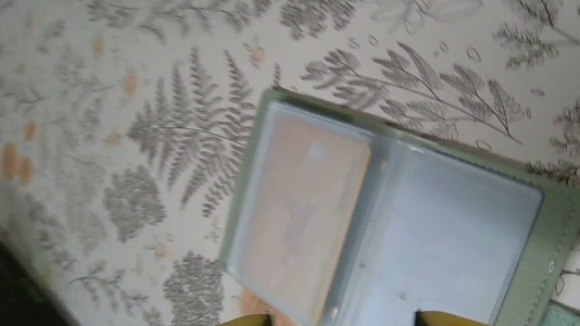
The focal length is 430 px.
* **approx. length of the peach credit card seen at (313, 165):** 9 centimeters
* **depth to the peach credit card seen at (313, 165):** 19 centimeters
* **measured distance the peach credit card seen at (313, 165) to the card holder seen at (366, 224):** 4 centimeters
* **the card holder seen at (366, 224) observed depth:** 19 centimeters
